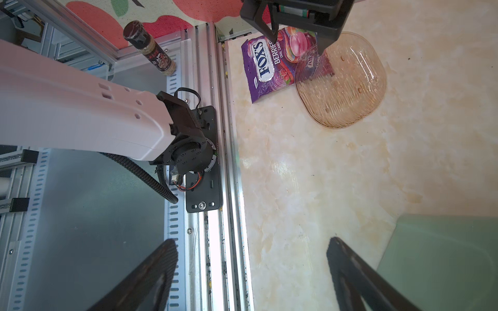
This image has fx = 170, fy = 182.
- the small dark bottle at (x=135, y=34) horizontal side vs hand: left
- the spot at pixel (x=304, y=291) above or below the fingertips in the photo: below
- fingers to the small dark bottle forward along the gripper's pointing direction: 0.31 metres
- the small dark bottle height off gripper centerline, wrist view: up by 0.12 metres
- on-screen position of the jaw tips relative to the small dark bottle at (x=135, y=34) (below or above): below
